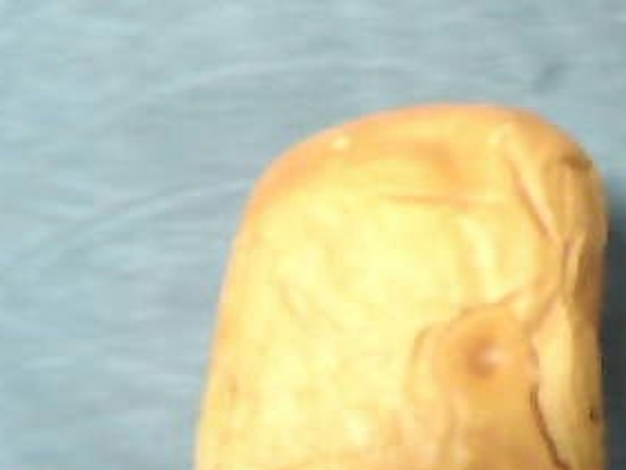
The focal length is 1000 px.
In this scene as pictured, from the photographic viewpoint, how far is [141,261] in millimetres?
151

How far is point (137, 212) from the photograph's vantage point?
0.499ft

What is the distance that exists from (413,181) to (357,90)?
0.053m

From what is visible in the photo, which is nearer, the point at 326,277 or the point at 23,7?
the point at 326,277

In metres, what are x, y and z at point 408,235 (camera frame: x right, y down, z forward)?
(0.009, 0.000, 0.099)

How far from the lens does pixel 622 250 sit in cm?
14.5

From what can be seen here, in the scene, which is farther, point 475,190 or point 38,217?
point 38,217

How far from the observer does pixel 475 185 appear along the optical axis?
10.2 cm

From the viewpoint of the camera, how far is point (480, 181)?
102 millimetres

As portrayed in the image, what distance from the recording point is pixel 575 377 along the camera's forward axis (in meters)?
0.097

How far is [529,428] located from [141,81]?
8.7 centimetres

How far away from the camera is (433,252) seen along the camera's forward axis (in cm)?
9.8

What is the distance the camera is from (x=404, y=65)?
0.152m

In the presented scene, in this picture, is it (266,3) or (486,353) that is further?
(266,3)

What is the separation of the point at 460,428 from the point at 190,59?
0.271ft

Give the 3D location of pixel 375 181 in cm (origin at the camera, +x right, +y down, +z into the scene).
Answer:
(0.6, -0.5, 10.3)

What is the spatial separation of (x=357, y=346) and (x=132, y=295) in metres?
0.062

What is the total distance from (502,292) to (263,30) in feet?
0.240

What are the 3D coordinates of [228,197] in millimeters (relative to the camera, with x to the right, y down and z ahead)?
(-13, -6, 151)

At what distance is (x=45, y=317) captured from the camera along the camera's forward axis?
15.1cm
